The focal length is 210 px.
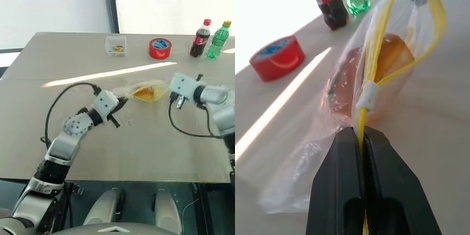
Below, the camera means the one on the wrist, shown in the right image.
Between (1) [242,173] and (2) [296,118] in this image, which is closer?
(1) [242,173]

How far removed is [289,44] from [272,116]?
0.627ft

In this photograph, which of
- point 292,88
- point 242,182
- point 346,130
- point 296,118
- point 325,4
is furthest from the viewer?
point 325,4

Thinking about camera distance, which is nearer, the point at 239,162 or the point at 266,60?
the point at 239,162

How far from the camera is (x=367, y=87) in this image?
9.3 cm

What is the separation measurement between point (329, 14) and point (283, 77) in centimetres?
19.8

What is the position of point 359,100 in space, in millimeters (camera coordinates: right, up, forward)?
(3, 7, 91)

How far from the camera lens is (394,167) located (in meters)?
0.069

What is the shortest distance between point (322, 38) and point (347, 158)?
0.498 meters

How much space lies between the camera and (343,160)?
0.229 ft

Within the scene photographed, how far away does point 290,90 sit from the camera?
359mm

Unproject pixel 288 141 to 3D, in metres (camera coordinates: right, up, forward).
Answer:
(-0.076, -0.028, 0.246)

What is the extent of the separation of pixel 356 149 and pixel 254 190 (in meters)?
0.173

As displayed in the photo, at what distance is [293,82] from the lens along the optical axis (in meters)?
0.381

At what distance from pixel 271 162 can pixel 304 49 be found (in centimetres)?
35.4

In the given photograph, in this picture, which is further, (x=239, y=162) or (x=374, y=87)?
(x=239, y=162)

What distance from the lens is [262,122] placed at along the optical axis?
12.11 inches

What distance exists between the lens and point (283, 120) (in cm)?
28.9

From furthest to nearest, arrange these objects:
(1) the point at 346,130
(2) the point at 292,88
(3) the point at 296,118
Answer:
(2) the point at 292,88 → (3) the point at 296,118 → (1) the point at 346,130

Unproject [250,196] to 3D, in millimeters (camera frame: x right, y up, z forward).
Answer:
(-100, -77, 198)

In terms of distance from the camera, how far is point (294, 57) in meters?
0.429

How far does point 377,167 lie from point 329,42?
1.494 ft

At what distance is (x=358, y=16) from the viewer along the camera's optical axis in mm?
543
